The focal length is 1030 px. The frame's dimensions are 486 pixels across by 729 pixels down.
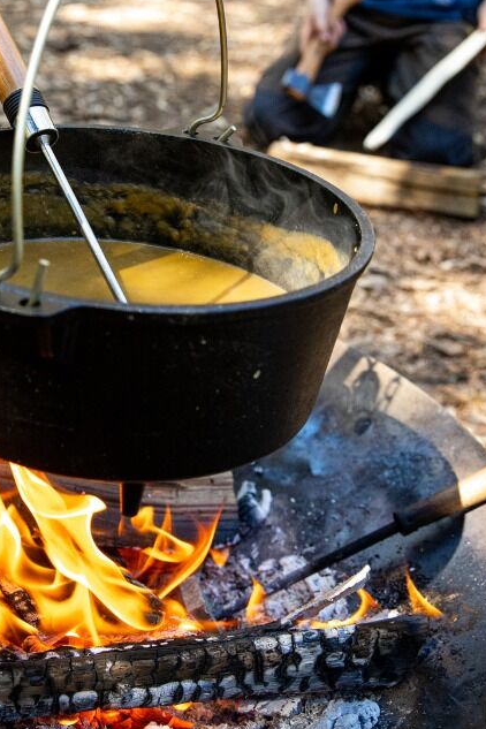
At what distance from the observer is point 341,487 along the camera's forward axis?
7.92ft

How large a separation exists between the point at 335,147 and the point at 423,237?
3.03ft

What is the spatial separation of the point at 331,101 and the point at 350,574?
294 centimetres

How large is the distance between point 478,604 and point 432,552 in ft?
0.61

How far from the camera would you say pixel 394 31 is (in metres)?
4.71

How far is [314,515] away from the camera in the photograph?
239 cm

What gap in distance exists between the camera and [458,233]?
4464mm

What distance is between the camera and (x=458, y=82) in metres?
4.65

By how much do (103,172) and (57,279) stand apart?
0.33 metres

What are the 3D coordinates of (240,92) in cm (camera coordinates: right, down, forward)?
(-1, -154, 573)

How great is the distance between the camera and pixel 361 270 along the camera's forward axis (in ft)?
4.94

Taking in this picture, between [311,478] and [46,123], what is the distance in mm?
1185

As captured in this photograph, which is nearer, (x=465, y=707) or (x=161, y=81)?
(x=465, y=707)

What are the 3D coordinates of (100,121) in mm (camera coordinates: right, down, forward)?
(-720, -1233, 5099)

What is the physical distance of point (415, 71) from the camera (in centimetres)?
466

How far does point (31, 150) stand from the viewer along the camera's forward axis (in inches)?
72.7

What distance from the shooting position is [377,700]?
1876 mm

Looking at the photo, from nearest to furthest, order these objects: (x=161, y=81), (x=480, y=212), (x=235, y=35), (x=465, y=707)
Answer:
(x=465, y=707) → (x=480, y=212) → (x=161, y=81) → (x=235, y=35)

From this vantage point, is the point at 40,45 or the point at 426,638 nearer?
the point at 40,45

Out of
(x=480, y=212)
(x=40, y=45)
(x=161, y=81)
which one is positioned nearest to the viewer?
(x=40, y=45)

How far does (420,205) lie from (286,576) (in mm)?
2671

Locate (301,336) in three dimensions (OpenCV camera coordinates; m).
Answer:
(0.08, -0.04, 1.49)

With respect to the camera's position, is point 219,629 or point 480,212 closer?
point 219,629
